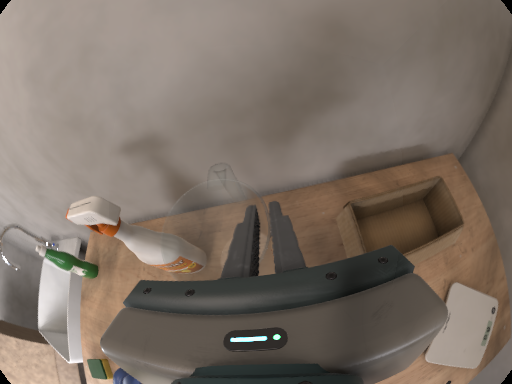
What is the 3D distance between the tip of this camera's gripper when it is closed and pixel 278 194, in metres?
0.22

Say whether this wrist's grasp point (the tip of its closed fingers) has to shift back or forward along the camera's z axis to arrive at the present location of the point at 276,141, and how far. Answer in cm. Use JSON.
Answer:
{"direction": "forward", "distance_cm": 9.1}

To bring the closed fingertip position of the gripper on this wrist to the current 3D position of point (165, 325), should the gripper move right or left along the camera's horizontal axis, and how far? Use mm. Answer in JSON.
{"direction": "left", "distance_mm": 42}

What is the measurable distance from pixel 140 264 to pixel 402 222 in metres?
0.63

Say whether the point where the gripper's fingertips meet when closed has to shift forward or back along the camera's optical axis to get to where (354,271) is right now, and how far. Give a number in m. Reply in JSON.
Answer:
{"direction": "back", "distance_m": 0.144}

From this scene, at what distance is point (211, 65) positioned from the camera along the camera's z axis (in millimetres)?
182

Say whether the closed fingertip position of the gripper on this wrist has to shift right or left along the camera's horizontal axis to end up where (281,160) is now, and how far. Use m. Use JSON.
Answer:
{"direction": "right", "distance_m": 0.037}

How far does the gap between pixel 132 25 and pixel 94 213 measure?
0.710 feet

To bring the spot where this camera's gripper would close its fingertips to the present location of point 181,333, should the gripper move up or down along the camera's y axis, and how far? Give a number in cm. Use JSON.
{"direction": "down", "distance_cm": 2.4}

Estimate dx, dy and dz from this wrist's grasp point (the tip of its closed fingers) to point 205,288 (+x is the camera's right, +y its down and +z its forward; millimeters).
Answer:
(-31, 18, -136)

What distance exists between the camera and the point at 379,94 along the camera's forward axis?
0.22 metres

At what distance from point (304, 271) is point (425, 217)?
0.42 metres

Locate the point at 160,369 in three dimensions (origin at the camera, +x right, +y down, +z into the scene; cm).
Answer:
(-2.9, 5.4, 3.3)

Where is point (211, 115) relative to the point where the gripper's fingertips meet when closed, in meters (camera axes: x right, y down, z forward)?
(-0.071, -0.130, 0.036)

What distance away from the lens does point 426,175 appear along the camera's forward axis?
1.120 feet

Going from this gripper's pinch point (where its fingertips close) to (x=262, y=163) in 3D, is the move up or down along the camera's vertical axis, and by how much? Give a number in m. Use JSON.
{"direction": "up", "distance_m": 0.075}

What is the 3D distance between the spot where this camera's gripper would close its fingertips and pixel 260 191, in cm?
21.1

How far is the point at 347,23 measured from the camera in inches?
5.44

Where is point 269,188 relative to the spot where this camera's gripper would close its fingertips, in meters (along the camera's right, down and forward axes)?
(0.020, -0.031, 0.203)

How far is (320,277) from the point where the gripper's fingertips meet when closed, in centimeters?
14.3
